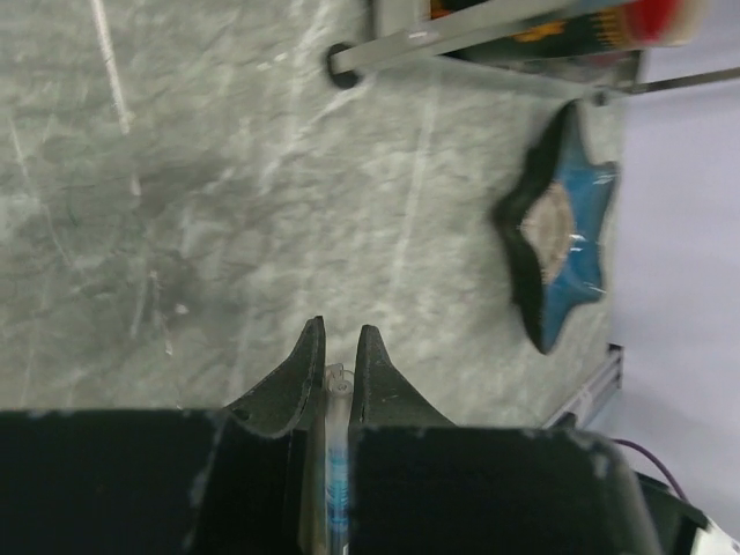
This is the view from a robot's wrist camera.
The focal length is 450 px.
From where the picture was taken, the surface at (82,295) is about 174 millimetres away.
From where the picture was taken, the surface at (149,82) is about 180 millimetres away.
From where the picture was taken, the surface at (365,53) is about 221 millimetres away.
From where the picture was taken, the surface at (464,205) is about 347 millimetres away.
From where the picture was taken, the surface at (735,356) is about 590 millimetres away.
